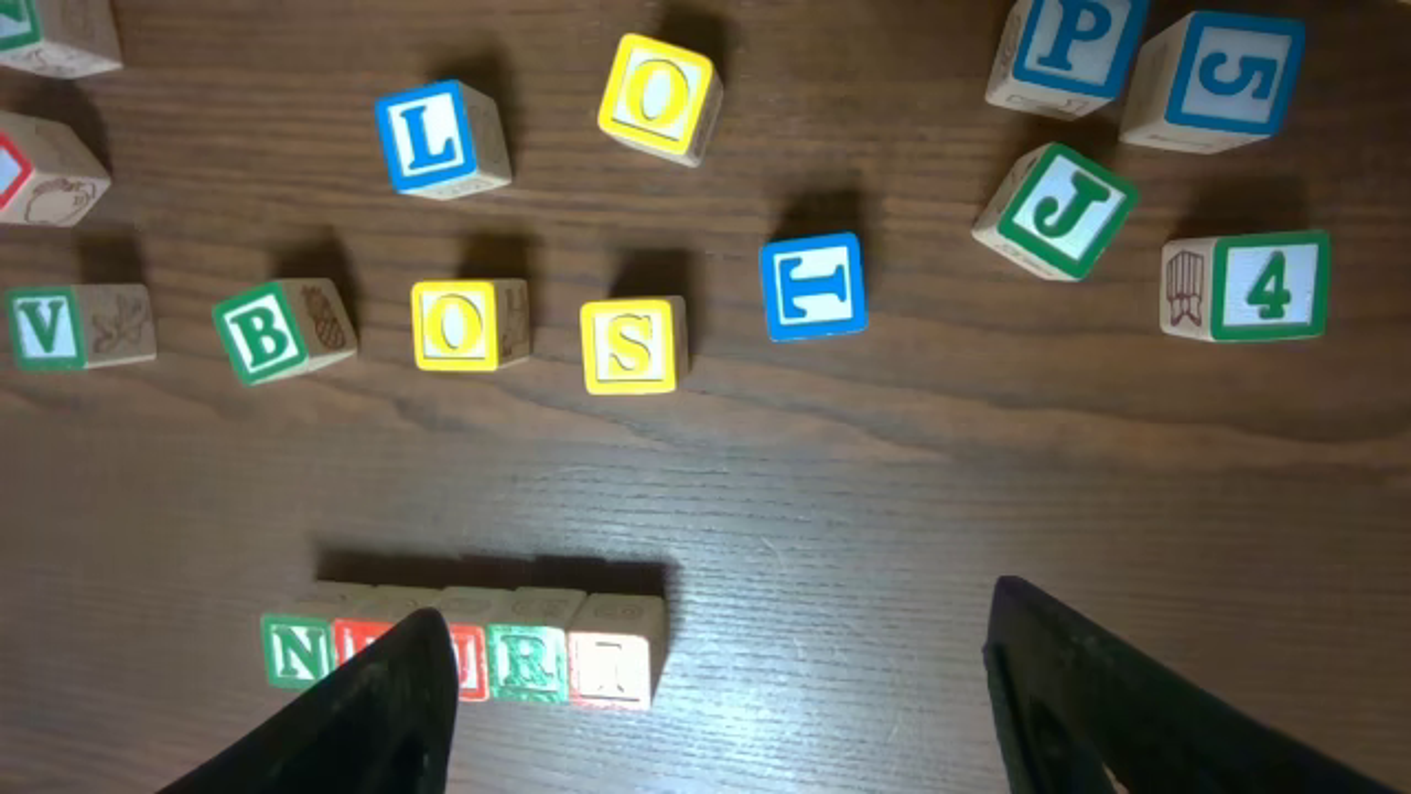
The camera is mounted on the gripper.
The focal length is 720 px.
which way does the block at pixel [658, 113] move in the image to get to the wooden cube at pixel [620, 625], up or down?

down

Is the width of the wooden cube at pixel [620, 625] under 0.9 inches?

no

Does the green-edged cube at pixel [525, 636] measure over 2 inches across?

no

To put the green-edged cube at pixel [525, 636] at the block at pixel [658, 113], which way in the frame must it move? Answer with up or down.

up

